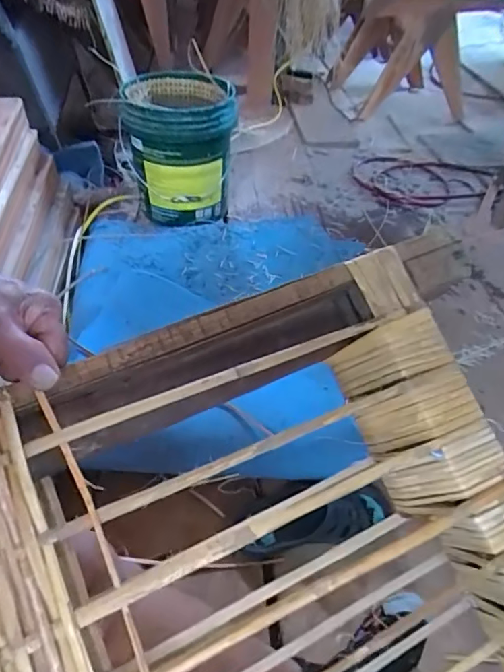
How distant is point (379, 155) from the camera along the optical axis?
6.292 ft

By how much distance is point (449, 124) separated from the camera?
2293mm

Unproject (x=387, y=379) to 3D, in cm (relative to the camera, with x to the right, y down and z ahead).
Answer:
(11.8, 3.8, 43.2)

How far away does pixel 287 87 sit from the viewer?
2303 millimetres

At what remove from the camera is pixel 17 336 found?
1.075 feet

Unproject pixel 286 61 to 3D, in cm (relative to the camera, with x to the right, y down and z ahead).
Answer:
(15.0, -120.7, 218.3)

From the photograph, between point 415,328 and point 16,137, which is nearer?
point 415,328

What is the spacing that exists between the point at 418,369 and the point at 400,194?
4.681 ft

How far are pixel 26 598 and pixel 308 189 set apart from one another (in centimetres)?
152.0

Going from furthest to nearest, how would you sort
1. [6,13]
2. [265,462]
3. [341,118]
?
1. [341,118]
2. [6,13]
3. [265,462]

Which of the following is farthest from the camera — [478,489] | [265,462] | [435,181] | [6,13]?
[435,181]

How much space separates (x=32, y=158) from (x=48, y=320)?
993mm

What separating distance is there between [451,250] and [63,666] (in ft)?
1.46

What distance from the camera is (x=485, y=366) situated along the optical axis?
1070mm

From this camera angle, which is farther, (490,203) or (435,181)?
(435,181)

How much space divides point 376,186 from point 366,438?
1413 mm

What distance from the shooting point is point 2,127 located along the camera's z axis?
3.391ft

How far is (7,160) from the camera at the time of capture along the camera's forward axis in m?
1.00

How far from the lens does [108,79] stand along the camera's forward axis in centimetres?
189.7

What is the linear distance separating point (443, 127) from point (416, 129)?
0.372ft

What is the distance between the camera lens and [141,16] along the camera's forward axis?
1.95 meters

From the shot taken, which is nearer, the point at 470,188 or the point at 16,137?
the point at 16,137

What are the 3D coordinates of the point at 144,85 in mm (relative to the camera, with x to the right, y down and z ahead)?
(-290, -675, 1340)
